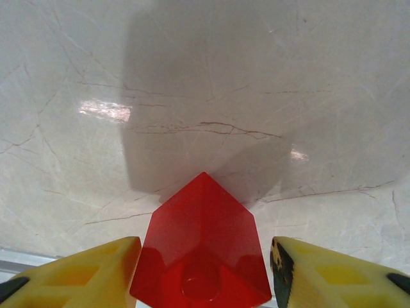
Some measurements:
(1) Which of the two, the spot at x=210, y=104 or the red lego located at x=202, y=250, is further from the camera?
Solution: the spot at x=210, y=104
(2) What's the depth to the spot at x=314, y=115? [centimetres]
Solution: approx. 9.3 centimetres
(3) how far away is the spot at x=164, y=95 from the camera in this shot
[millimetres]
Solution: approx. 91 millimetres
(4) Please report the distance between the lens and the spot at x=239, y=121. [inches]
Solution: approx. 3.7 inches
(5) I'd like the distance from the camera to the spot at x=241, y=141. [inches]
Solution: approx. 3.9 inches
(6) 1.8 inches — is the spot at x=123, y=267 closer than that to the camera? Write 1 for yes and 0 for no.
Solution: 0
